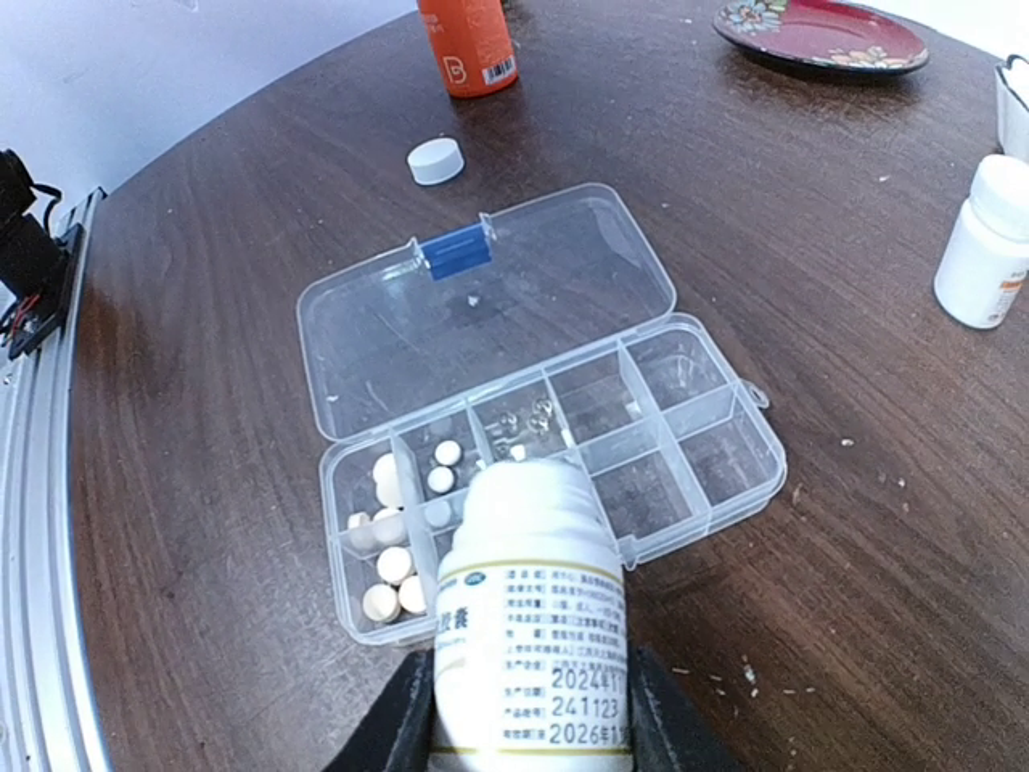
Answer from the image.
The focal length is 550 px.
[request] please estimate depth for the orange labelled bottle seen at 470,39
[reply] 30.0 cm
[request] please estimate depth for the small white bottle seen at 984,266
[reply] 13.5 cm
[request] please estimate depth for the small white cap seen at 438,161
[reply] 26.9 cm
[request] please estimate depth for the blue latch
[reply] 20.5 cm
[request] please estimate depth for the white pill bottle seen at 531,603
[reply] 7.6 cm
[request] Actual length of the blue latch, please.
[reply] 2.5 cm
